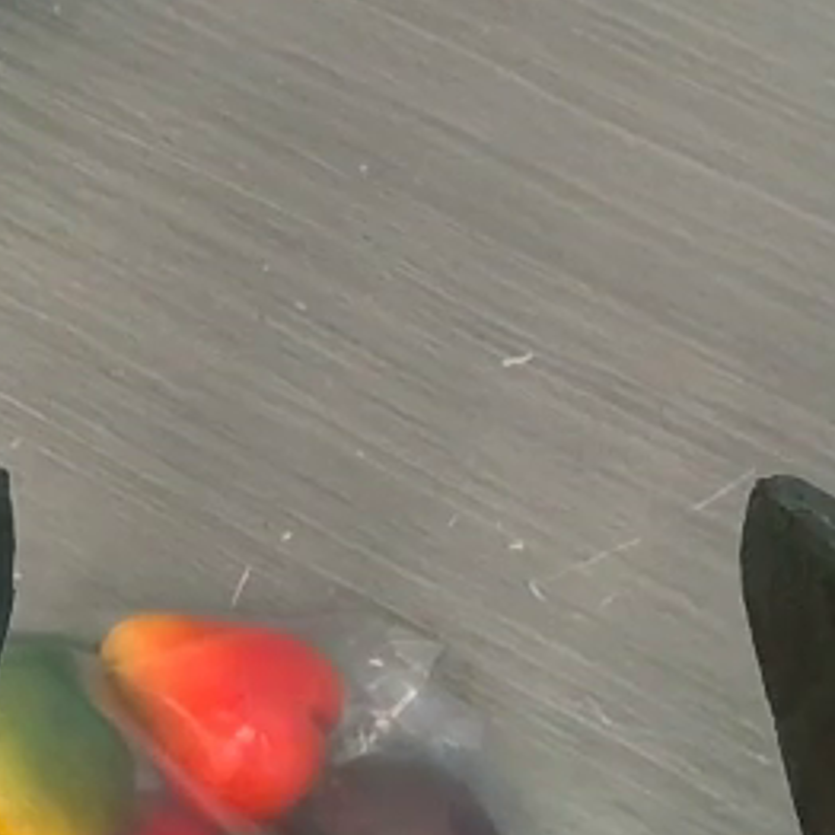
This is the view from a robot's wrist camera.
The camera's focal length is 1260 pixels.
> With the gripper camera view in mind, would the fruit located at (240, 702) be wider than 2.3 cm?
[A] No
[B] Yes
[B]
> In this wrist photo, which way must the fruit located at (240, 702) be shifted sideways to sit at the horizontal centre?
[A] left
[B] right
[B]
